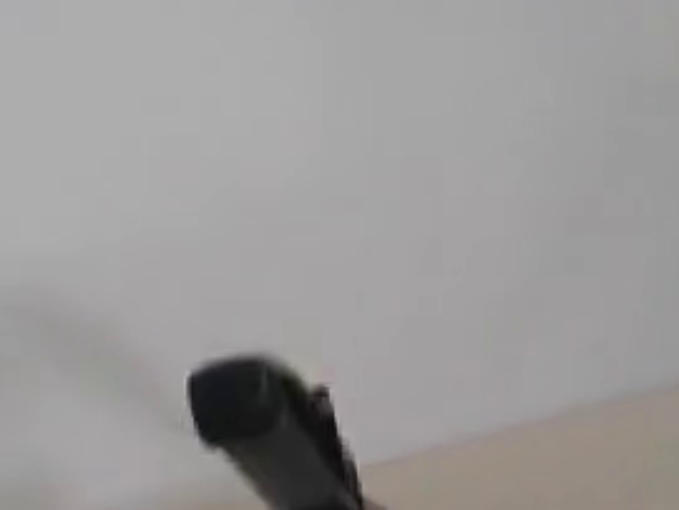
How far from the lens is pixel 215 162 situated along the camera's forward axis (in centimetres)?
63.0

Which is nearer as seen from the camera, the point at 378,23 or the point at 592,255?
the point at 378,23

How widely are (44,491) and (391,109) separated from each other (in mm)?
292

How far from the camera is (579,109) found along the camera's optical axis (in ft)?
2.052

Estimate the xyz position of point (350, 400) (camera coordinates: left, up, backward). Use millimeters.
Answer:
(-6, -80, -676)

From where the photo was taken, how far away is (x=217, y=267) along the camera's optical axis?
649 mm

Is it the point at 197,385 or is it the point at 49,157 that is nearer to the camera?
the point at 197,385

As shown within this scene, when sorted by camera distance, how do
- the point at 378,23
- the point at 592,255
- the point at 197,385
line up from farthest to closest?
1. the point at 592,255
2. the point at 378,23
3. the point at 197,385

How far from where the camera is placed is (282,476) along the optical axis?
27.6cm

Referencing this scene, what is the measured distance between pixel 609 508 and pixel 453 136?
7.66 inches

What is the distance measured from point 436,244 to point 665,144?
0.398ft

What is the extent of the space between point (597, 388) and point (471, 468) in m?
0.082

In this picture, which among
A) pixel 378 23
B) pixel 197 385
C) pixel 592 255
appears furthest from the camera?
pixel 592 255

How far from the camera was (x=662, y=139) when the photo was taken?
63.2 cm

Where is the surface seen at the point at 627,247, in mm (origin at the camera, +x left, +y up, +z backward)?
(-146, 3, -650)

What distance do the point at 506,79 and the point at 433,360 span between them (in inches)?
6.05

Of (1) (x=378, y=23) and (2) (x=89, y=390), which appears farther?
(2) (x=89, y=390)

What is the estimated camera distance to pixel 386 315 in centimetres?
65.9

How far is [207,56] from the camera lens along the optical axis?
61.2 cm

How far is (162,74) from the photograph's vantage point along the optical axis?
61.4cm

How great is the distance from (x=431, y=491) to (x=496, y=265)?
0.122 m

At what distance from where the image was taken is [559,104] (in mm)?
625

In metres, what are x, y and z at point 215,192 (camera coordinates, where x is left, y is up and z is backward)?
(0.064, 0.032, -0.635)
